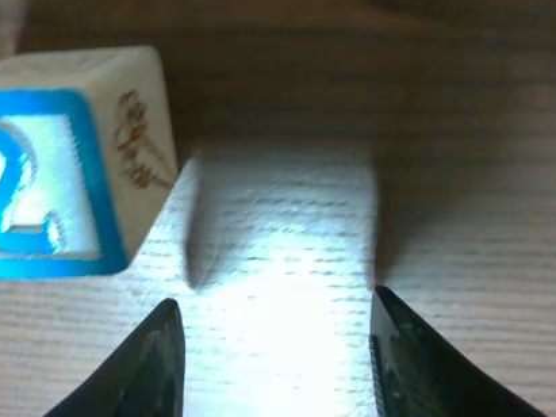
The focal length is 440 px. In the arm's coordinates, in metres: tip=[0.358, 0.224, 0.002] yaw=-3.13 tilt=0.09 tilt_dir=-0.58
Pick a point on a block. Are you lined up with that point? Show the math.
Block: pixel (33, 137)
Going straight down, the gripper lands at: (267, 299)
Gap right in the image ~ -0.028 m
Gap up in the image ~ 0.050 m
Image right, in the arm's axes = (cos(yaw), sin(yaw)) = (cos(-3.13), sin(-3.13)) = (-1.000, -0.012)
Image up, in the arm's axes = (-sin(yaw), cos(yaw)) = (0.012, -1.000)
Move = gap right * image right + gap up * image up = -0.028 * (-1.000, -0.012) + 0.050 * (0.012, -1.000) = (0.029, -0.050) m
Goal = tip + move = (0.358, 0.224) + (0.029, -0.050) = (0.387, 0.174) m
Length of the move = sqrt(0.029**2 + (-0.050)**2) = 0.058 m
Lined up (within 0.02 m)? 0.058 >= 0.02, so no
